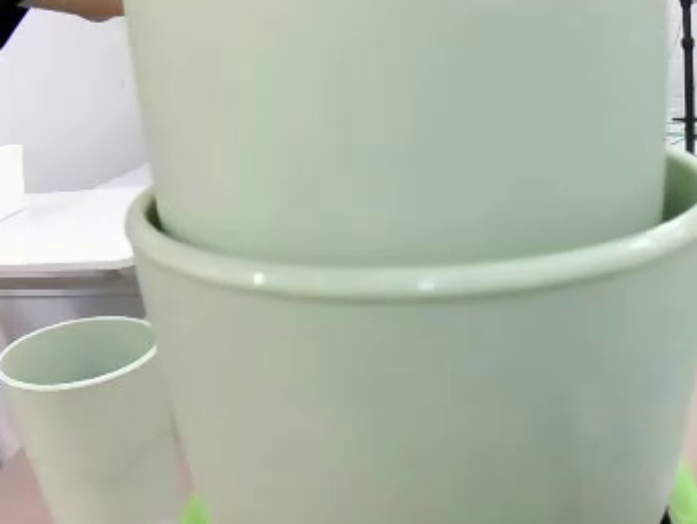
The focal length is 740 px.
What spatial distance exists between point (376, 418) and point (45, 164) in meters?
2.361

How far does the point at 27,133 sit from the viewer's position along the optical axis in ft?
6.912

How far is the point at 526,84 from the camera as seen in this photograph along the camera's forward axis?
6.3cm

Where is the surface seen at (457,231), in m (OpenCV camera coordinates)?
(0.010, -0.003, 0.068)

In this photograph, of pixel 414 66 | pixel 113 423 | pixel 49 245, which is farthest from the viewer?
pixel 49 245

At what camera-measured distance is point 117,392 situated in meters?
0.329

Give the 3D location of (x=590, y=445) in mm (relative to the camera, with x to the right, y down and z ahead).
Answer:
(26, 20, 77)

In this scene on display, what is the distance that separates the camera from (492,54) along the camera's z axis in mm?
62

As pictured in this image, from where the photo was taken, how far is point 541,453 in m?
0.075

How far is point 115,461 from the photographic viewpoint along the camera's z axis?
0.337 metres

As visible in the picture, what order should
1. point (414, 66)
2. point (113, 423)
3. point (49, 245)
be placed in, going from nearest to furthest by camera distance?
point (414, 66), point (113, 423), point (49, 245)

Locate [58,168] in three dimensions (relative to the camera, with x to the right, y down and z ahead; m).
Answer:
(-0.954, -0.298, 2.285)

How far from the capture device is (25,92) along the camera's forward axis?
82.31 inches

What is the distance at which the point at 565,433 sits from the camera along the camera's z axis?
2.94 inches

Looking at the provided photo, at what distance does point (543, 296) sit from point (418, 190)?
0.015m

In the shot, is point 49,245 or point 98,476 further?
point 49,245

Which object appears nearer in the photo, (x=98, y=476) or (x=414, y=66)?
(x=414, y=66)

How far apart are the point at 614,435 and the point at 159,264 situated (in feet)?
0.174

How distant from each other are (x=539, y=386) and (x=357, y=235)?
2.3 centimetres

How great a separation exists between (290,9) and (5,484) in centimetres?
55.8

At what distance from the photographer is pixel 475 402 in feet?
0.231

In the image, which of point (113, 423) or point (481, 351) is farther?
point (113, 423)
